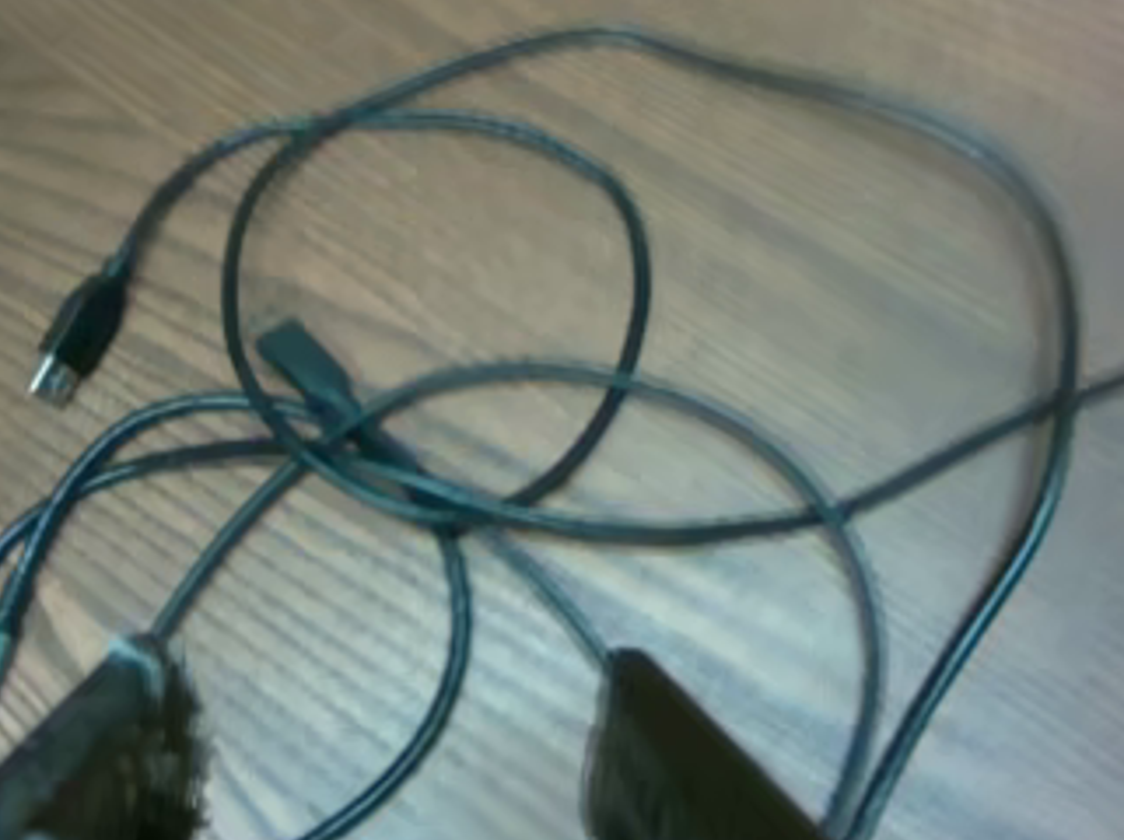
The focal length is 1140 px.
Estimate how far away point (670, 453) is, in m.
0.311
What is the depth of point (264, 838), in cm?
28.3
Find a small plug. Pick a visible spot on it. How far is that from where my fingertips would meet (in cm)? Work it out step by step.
Where the fingertips would meet: pixel (404, 703), depth ≈ 9.5 cm
Small plug: pixel (85, 323), depth ≈ 34.3 cm
Forward = object depth - fingertip depth = 34.3 - 9.5 = 24.8 cm
Right of the fingertips ≈ -9.7 cm
Down from the fingertips ≈ -2.3 cm
Straight-line distance = √(forward² + right² + down²) = √(24.8² + (-9.7)² + (-2.3)²) = 26.7 cm
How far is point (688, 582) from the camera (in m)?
0.296
